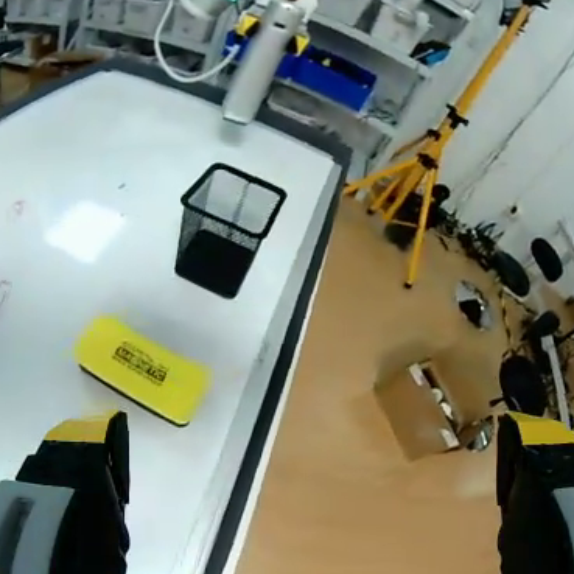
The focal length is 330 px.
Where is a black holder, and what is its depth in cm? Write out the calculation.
Position in the image: (231, 207)
Edges: (192, 282), (246, 173)
Span in pixels = sqrt((246 - 192)^2 + (282 - 173)^2) = 122 px
Actual span ≈ 12.0 cm
Distance = focal length * actual span / span in pixels = 330 * 12.0 / 122 = 32.5 cm
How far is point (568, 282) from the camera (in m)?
2.67
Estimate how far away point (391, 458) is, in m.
1.09
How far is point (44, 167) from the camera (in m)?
0.31
